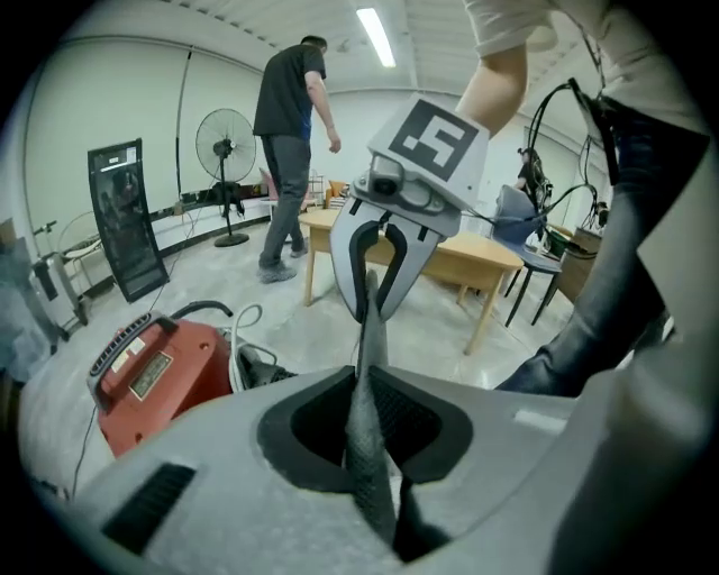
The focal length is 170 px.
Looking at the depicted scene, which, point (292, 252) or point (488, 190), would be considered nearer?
point (292, 252)

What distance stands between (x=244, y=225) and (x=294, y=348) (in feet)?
8.093

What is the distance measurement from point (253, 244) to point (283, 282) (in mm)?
974

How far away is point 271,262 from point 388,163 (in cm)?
118.1

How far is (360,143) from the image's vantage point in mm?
2954

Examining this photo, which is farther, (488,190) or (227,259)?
(488,190)

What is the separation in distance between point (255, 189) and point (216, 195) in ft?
2.774

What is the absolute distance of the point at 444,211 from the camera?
138 mm

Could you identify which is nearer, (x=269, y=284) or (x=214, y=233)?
(x=269, y=284)

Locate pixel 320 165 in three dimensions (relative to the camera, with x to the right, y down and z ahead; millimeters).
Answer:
(-889, -2686, 3364)

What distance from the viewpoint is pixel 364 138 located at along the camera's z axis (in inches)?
113.59

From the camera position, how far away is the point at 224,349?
0.557ft

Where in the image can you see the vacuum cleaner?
[152, 370]

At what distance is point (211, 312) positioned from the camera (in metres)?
0.753

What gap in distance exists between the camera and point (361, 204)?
0.150 m

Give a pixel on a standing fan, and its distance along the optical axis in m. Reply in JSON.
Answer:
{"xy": [224, 147], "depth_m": 1.193}

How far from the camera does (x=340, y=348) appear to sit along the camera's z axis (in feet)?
2.301

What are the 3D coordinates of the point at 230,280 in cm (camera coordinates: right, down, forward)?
(-92.4, -2.0, 104.5)

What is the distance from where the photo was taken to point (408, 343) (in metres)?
0.746
